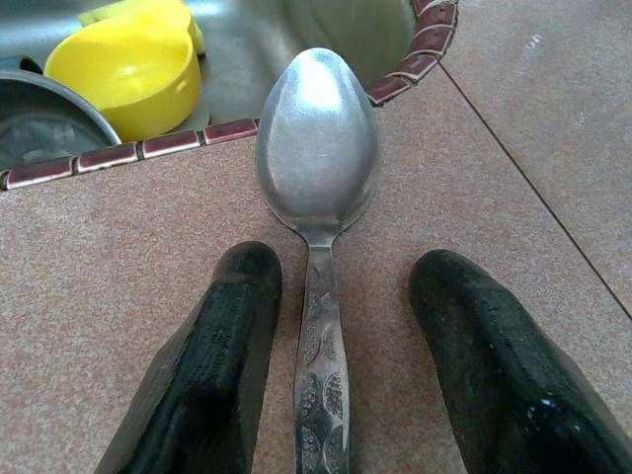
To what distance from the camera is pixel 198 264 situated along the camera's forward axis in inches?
4.22

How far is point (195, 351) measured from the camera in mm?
63

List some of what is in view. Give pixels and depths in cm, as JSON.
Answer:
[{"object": "single metal spoon", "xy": [318, 188], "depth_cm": 11.5}]

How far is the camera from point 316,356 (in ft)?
0.314

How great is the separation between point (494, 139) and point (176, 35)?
0.269m

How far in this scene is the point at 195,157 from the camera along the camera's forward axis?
4.93 inches

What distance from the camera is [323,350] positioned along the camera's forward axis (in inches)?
3.80

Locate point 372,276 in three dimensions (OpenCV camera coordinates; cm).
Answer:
(1.5, 1.1, 10.8)

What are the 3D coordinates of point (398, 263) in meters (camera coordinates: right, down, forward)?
(0.022, 0.008, 0.111)

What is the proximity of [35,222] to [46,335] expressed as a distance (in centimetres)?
3.4

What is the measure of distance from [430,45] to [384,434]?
14.8 cm

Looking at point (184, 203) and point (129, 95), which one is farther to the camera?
point (129, 95)

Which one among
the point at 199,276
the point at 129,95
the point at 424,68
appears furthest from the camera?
the point at 129,95

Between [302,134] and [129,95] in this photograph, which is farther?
[129,95]

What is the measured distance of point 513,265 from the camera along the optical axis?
112 mm

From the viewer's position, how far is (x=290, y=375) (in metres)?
0.094

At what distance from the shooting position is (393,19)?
21.0 cm
